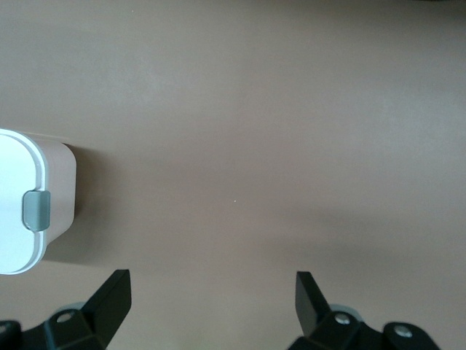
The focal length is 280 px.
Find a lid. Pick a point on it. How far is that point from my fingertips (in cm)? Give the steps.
Where the fingertips would meet: pixel (216, 278), depth: about 16.4 cm
Lid: pixel (25, 196), depth: about 44.2 cm
Forward = object depth - fingertip depth = 44.2 - 16.4 = 27.8 cm
Right of the fingertips: about -32.2 cm
Down from the fingertips: about -2.7 cm
Distance = sqrt(forward^2 + right^2 + down^2) = sqrt(27.8^2 + (-32.2)^2 + (-2.7)^2) = 42.6 cm
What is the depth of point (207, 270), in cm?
62.0
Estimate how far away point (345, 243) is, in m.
0.61
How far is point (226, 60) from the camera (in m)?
0.55
